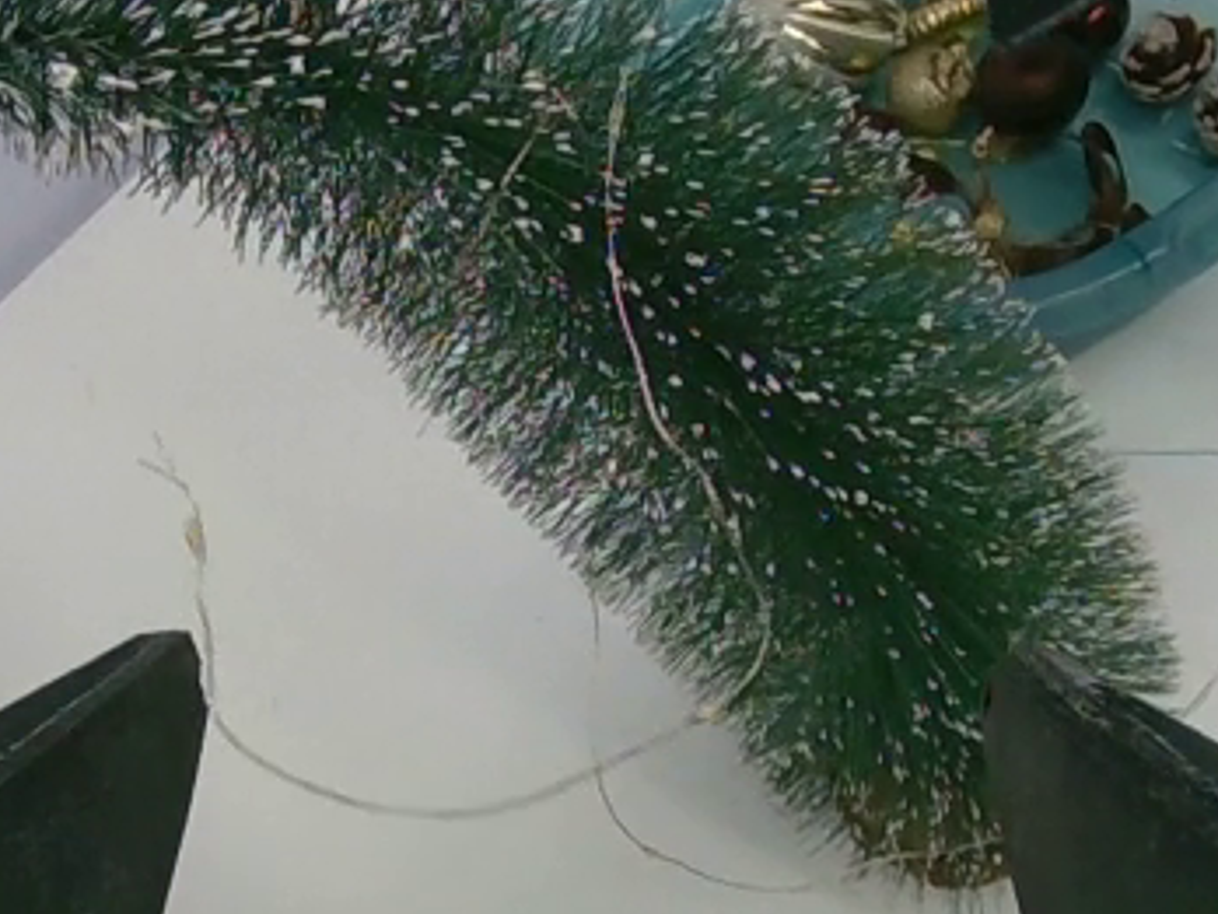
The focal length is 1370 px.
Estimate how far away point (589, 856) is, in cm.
47.9
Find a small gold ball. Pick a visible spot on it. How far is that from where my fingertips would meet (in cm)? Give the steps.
Where the fingertips would meet: at (583, 679), depth ≈ 14.9 cm
Small gold ball: at (932, 78), depth ≈ 58.9 cm
Ahead = object depth - fingertip depth = 58.9 - 14.9 = 44.0 cm
Right of the fingertips ≈ 15.4 cm
Down from the fingertips ≈ -20.2 cm
Straight-line distance = sqrt(ahead^2 + right^2 + down^2) = sqrt(44.0^2 + 15.4^2 + (-20.2)^2) = 50.8 cm
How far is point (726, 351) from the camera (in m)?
0.221
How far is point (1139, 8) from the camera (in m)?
0.598
